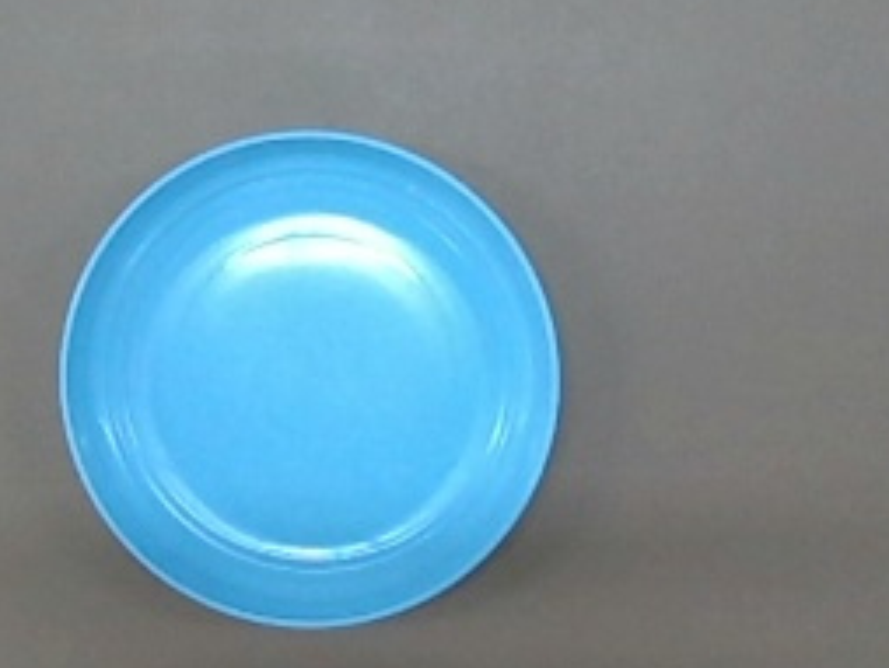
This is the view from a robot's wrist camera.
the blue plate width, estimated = 0.197 metres.
